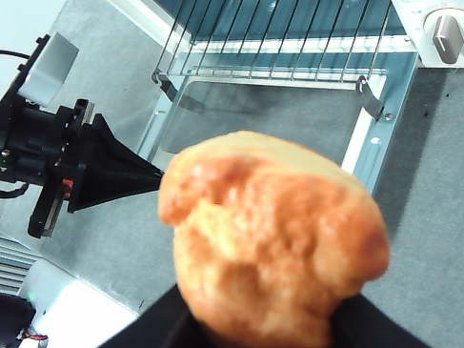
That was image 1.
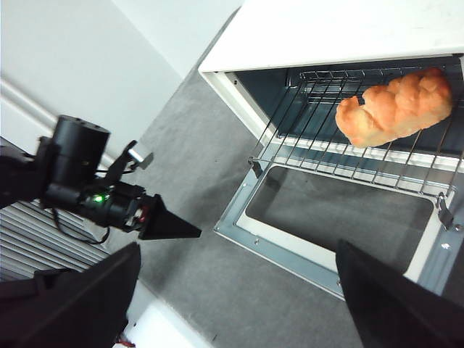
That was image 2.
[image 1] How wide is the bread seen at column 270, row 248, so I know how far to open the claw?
4.3 centimeters
